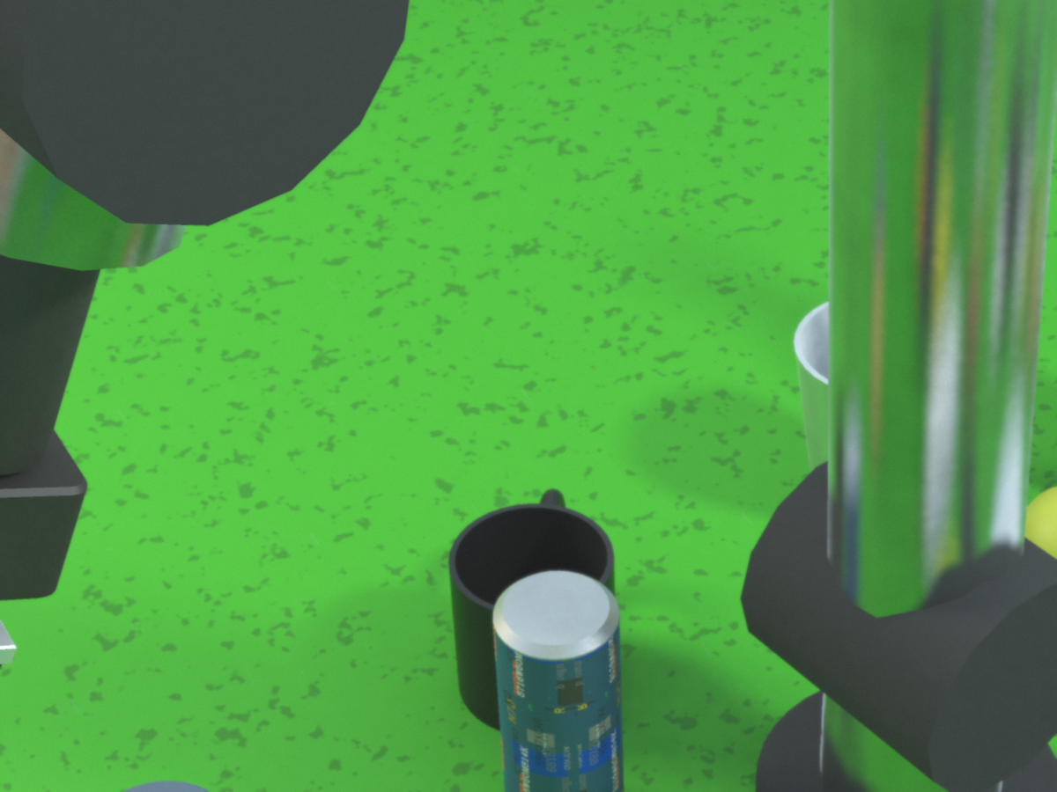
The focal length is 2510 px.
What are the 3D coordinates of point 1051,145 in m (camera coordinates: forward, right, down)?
(0.867, 0.181, -0.087)

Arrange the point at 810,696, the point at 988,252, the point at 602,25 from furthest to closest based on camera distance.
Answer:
the point at 602,25 > the point at 810,696 > the point at 988,252

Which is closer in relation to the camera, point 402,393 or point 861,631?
point 861,631

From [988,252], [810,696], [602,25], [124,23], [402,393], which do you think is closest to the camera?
[124,23]

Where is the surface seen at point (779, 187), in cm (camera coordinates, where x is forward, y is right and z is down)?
(152.1, 15.2, -12.6)

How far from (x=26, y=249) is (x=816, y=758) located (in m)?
0.606

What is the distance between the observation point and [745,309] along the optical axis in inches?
56.19

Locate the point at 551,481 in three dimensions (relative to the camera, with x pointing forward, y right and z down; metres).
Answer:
(1.317, 0.012, 0.045)

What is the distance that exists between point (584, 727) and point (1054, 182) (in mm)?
605

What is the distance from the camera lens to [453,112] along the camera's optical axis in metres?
1.603

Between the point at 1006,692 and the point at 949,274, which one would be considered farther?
the point at 1006,692

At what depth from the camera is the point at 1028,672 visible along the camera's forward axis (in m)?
1.000

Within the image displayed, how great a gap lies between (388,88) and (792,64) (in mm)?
263

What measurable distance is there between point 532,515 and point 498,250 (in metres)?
0.330

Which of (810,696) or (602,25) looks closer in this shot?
(810,696)

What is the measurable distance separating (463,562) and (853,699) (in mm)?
234

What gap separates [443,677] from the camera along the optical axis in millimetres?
1208

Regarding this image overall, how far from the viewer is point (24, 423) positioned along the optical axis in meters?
0.640

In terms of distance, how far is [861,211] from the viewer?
87.5 centimetres

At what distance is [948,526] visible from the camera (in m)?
0.953

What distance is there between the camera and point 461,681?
1.184m

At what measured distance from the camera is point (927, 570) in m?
0.967

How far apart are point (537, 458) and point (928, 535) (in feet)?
1.329
